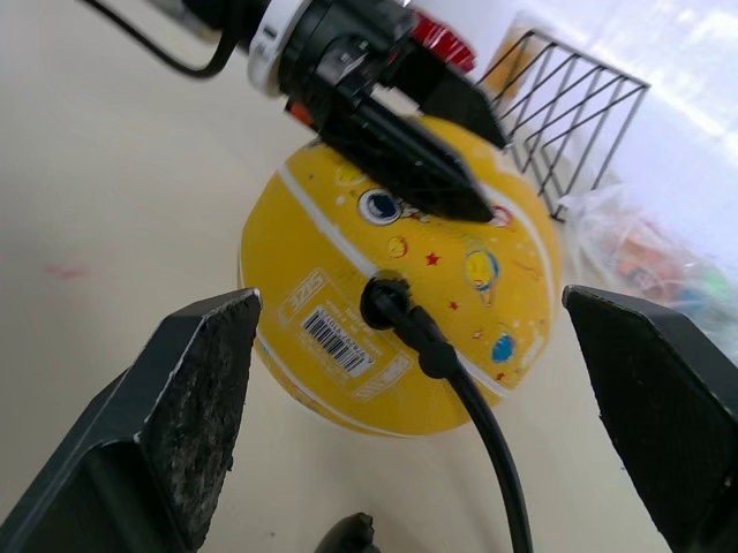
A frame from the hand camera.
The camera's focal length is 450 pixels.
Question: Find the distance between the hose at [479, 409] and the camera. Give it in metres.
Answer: 0.169 m

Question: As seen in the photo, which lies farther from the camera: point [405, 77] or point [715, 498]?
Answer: point [405, 77]

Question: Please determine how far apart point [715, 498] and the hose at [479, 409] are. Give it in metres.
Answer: 0.111 m

